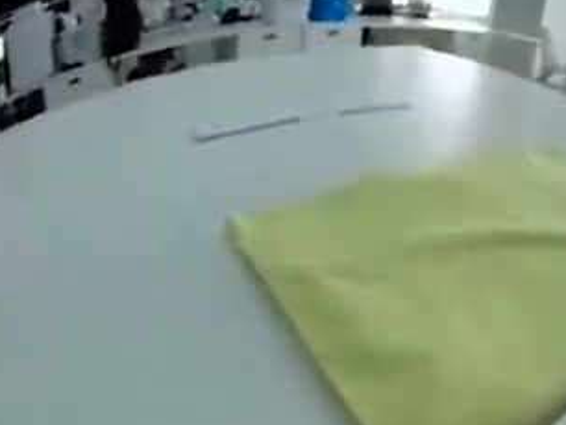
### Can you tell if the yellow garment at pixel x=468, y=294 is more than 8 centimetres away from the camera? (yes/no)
Yes.

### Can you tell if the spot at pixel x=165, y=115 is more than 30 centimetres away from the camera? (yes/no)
Yes.

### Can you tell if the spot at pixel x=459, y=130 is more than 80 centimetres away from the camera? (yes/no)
No.

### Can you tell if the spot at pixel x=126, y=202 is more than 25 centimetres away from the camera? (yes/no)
Yes.

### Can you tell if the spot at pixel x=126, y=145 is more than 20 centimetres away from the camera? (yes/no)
Yes.

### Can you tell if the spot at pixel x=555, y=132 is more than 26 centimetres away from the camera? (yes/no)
Yes.

